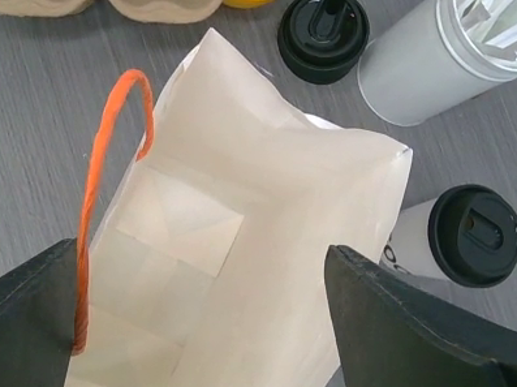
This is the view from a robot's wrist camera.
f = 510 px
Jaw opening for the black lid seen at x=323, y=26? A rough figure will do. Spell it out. Four inches.
